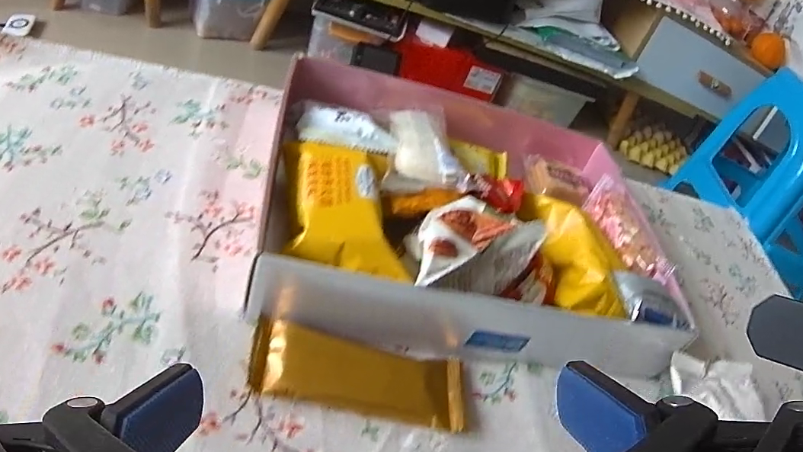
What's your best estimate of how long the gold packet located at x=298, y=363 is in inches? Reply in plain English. Best guess, 4.1 inches.
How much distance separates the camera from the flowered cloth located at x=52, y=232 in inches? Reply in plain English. 10.1 inches.
